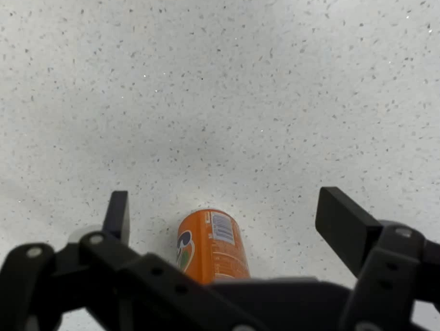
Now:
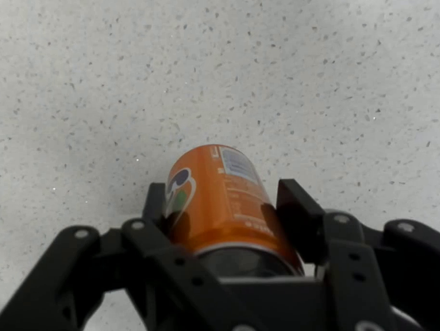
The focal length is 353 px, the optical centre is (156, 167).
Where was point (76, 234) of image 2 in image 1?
on the gripper
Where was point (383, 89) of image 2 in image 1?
[294, 179]
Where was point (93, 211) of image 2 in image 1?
hidden
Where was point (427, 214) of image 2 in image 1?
hidden
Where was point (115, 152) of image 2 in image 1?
hidden
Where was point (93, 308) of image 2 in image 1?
on the gripper
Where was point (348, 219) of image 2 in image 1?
on the gripper
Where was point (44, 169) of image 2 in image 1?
hidden
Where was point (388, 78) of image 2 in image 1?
[295, 172]
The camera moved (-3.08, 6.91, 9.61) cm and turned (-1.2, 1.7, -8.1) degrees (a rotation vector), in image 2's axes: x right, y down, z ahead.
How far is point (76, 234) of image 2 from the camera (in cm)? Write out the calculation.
Match in image 1: it moves with the camera, so can't triangulate
Depth by eye ≈ 11.7 cm
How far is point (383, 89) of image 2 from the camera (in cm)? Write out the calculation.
Match in image 1: (294, 179)
Lens distortion: small
Without the rotation = (294, 179) rotated by (1.2, -1.7, 8.1) degrees = (279, 190)
Shift in x = 279 − 383 = -104 px
Pixels from centre = 279 − 156 = 123 px
Depth = (focal length × move right − pixels from centre × move ahead) / shift = (353 × (-3.08) − 123 × 9.61) / (-104) = (-1087.24 − 1182.03) / (-104) = -2269.27 / (-104) = 21.8 cm
